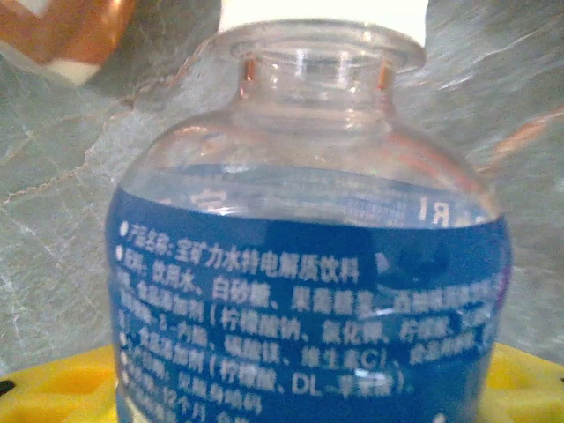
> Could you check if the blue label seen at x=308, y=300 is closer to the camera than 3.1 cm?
nope
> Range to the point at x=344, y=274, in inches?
Looks like 1.9 in.
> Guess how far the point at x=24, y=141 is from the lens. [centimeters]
Roughly 11.7 cm.
